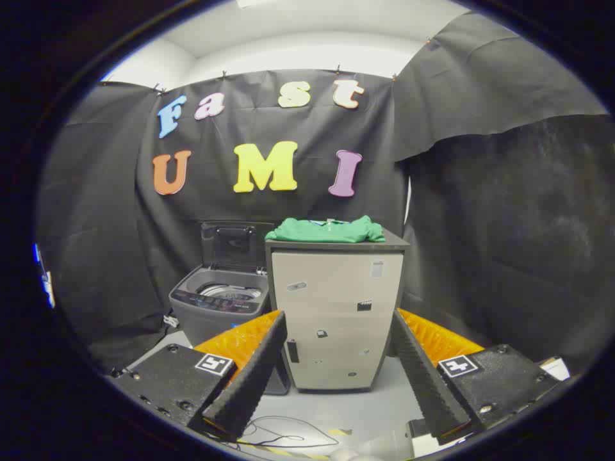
[request] between the grey top-loading washing machine at [218, 307] and the point at [259, 200] which is further from camera
[reply] point at [259, 200]
[request] the point at [361, 160] further than 200 cm from cam
True or false?
[reply] false
[request] I'd like the distance from the camera to the pale cabinet at [336, 307]. Report lengths in centimeters. Number only.
[reply] 55.3
[request] I want to know how far the folded green garment at [326, 230] is from the camera. Report lengths in centimeters. Number only.
[reply] 62.3
[request] How far does the point at [316, 311] lie from the point of view of this shot? Report lengths in centimeters. Number only.
[reply] 56.0
[request] How far off is the point at [179, 153] from whoever took this picture? Report lengths in centimeters. Number only.
[reply] 105.7
